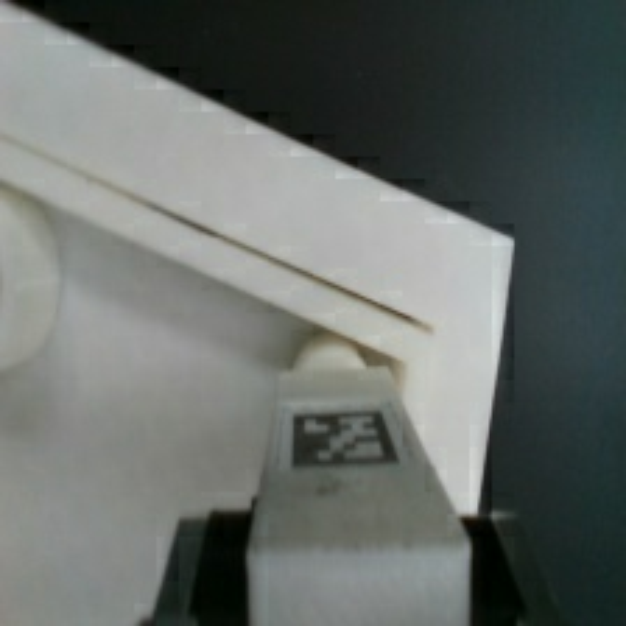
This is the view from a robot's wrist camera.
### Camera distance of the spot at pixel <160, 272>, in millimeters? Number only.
154

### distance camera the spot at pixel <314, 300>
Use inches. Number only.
5.1

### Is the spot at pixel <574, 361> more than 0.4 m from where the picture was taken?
no

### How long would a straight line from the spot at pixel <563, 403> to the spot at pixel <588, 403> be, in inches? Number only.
0.4

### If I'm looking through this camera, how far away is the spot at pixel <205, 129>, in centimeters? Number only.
12.7

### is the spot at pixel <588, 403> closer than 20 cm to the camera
yes

